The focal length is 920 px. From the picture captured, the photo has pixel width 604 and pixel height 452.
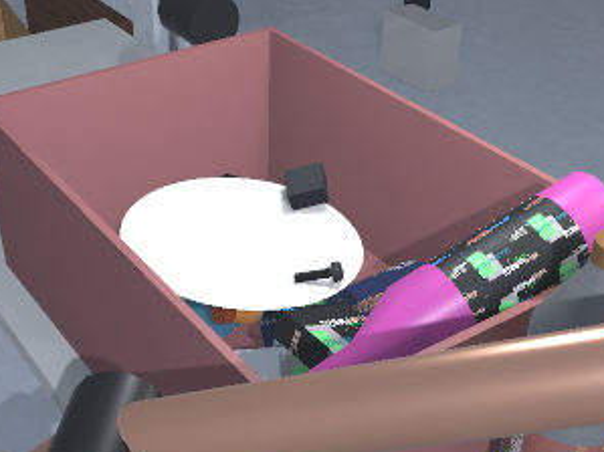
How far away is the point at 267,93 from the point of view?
1.25 meters

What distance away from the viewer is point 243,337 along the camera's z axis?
1.02 meters

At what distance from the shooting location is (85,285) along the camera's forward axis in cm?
88.8

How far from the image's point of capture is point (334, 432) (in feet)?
1.32

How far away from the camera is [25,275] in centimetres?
106.9

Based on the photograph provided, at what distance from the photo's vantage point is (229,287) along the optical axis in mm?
852

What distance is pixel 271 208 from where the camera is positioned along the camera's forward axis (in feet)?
3.22

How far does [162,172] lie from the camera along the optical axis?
3.946 feet

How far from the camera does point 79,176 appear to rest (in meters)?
1.13
